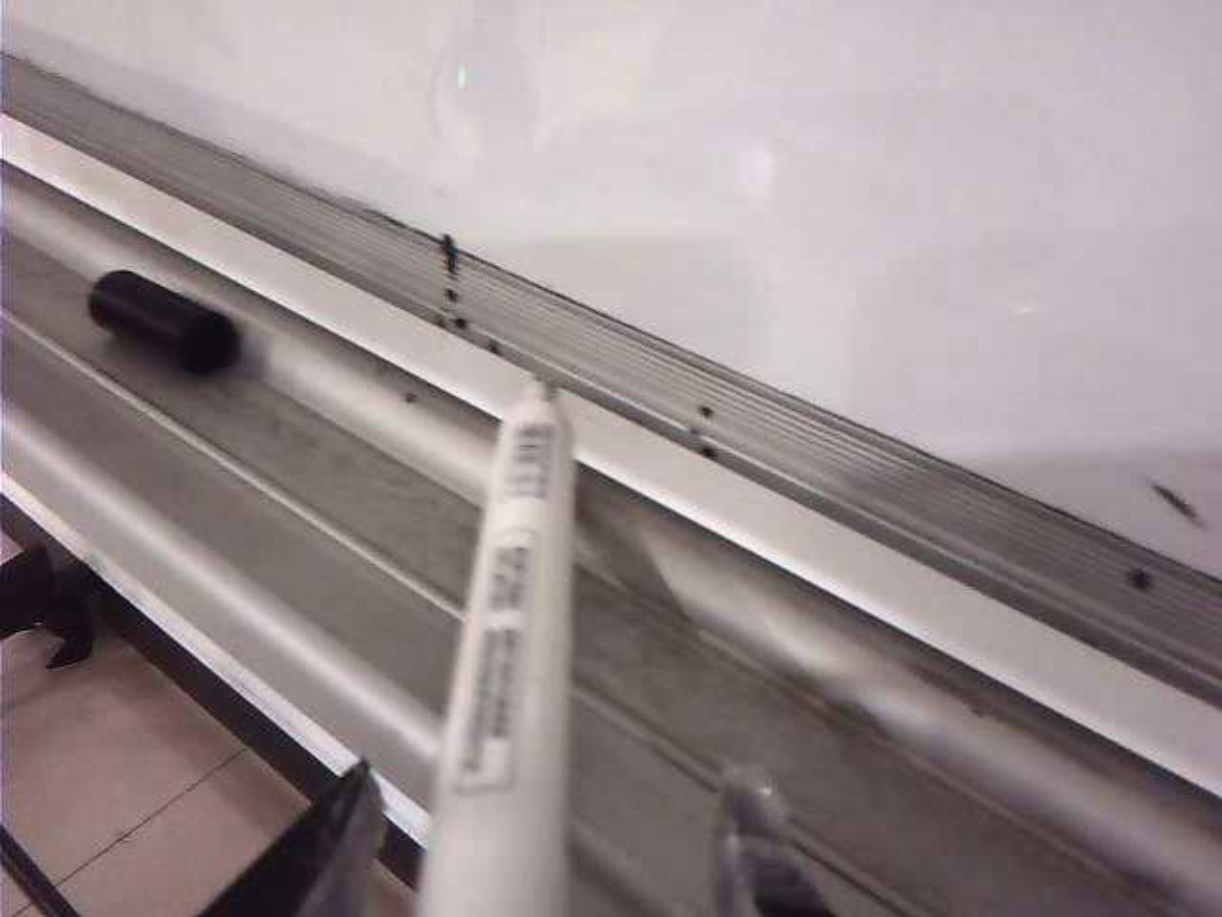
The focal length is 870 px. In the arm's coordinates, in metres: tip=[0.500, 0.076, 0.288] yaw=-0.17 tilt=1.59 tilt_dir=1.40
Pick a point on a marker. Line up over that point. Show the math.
Marker: pixel (499, 839)
Spot straight below the gripper: (539, 810)
Offset right in the image ≈ -0.003 m
Offset up in the image ≈ -0.004 m
Image right, in the arm's axes = (cos(yaw), sin(yaw)) = (cos(-0.17), sin(-0.17)) = (0.986, -0.169)
Image up, in the arm's axes = (-sin(yaw), cos(yaw)) = (0.169, 0.986)
Move = offset right × image right + offset up × image up = -0.003 × (0.986, -0.169) + (-0.004) × (0.169, 0.986) = (-0.004, -0.003) m
New position = tip + move = (0.500, 0.076) + (-0.004, -0.003) = (0.496, 0.073) m
Distance to move = √((-0.004)² + (-0.003)²) = 0.005 m
Lined up already (within 0.02 m)? 0.005 < 0.02, so yes
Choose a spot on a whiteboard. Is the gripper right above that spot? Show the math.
Whiteboard: pixel (936, 218)
Spot straight below the gripper: (539, 810)
Offset right in the image ≈ 0.048 m
Offset up in the image ≈ 0.059 m
Image right, in the arm's axes = (cos(yaw), sin(yaw)) = (cos(-0.17), sin(-0.17)) = (0.986, -0.169)
Image up, in the arm's axes = (-sin(yaw), cos(yaw)) = (0.169, 0.986)
Move = offset right × image right + offset up × image up = 0.048 × (0.986, -0.169) + 0.059 × (0.169, 0.986) = (0.057, 0.050) m
New position = tip + move = (0.500, 0.076) + (0.057, 0.050) = (0.557, 0.126) m
Distance to move = √(0.057² + 0.050²) = 0.076 m
Lined up (within 0.02 m)? 0.076 ≥ 0.02, so no
